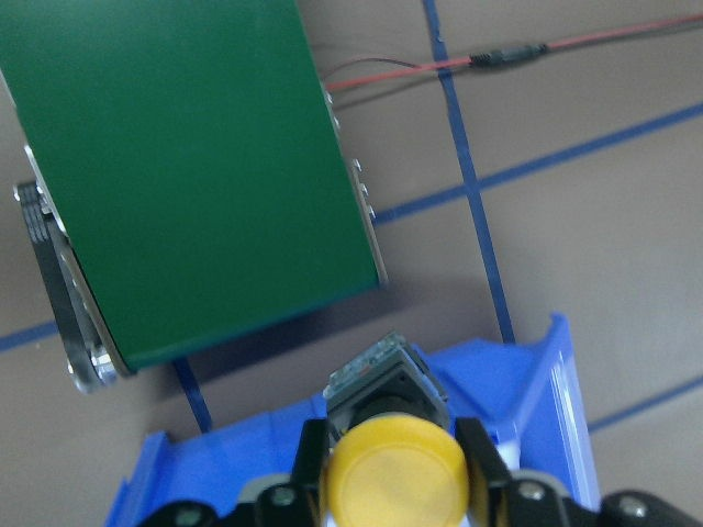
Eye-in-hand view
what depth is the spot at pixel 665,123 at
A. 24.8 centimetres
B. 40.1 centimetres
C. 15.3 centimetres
B
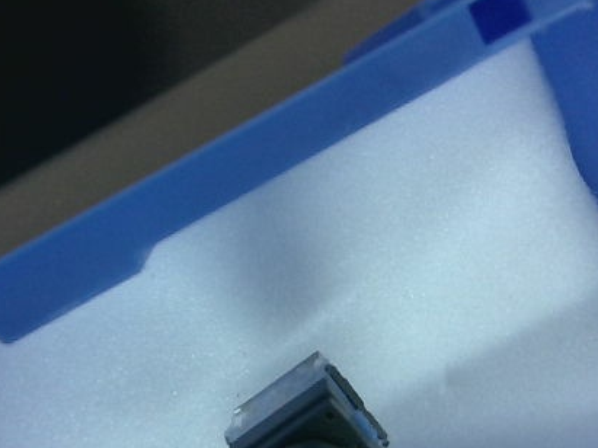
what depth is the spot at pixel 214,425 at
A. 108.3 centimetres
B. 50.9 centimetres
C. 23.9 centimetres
C
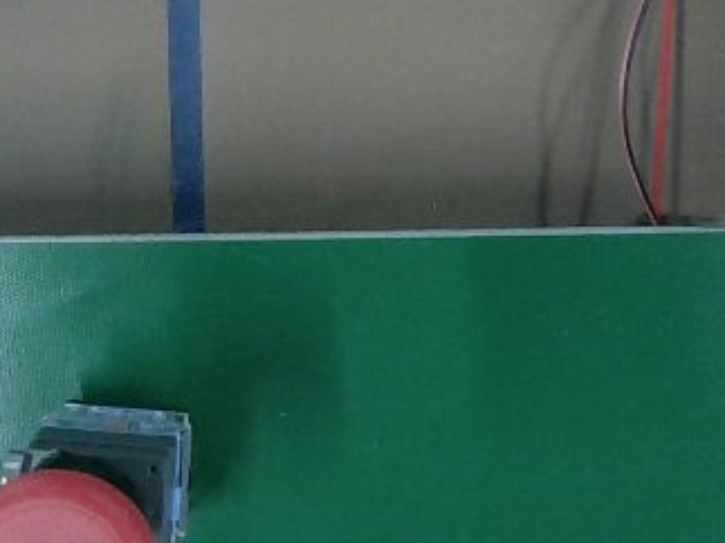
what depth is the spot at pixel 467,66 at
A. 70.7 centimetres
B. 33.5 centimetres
B
